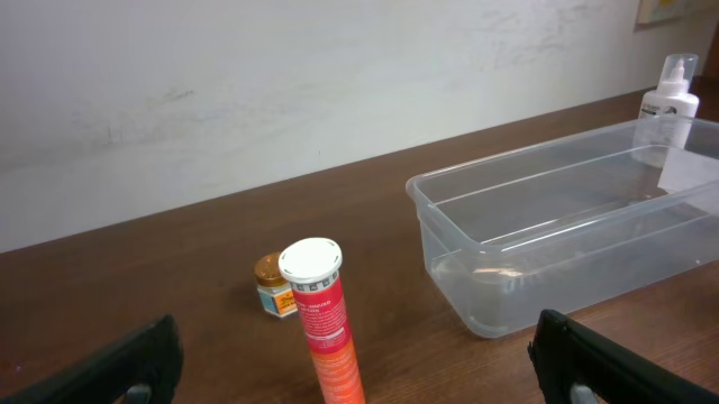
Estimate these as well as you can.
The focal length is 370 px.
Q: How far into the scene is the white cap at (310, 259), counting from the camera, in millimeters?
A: 184
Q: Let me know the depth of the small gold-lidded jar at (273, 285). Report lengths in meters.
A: 0.331
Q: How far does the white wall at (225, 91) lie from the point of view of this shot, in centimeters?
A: 54.7
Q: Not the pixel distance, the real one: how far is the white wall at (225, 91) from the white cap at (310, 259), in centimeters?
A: 44.9
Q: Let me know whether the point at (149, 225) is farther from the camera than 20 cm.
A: Yes
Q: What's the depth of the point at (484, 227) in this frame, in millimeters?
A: 373
